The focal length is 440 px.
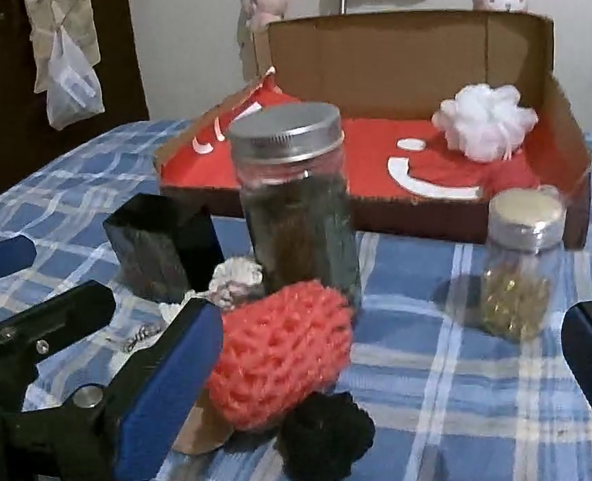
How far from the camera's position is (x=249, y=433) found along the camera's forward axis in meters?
0.21

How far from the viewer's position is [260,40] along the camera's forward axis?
20.65 inches

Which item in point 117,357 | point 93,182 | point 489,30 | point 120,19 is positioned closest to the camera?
point 117,357

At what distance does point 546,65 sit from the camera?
1.342ft

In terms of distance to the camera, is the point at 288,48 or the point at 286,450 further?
the point at 288,48

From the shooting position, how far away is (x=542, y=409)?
179mm

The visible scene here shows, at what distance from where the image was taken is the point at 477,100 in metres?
0.39

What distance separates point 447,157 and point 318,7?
1.10 meters

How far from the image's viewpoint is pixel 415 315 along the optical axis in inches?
10.11

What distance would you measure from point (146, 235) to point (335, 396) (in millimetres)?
156

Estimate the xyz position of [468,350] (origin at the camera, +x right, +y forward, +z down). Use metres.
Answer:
(0.093, 0.224, 0.063)

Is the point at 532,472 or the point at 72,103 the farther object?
the point at 72,103

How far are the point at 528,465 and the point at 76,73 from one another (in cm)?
151.6

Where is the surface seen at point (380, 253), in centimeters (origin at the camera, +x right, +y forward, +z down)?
(5.9, 30.6, 0.9)

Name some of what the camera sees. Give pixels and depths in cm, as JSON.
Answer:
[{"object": "red crochet ball", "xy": [279, 354], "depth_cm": 16.9}, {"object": "tall jar", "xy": [294, 191], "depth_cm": 20.4}]

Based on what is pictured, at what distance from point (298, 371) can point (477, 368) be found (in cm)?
10.4

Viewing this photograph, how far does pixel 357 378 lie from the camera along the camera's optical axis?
0.23 m

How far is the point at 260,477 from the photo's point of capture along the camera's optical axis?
186 millimetres
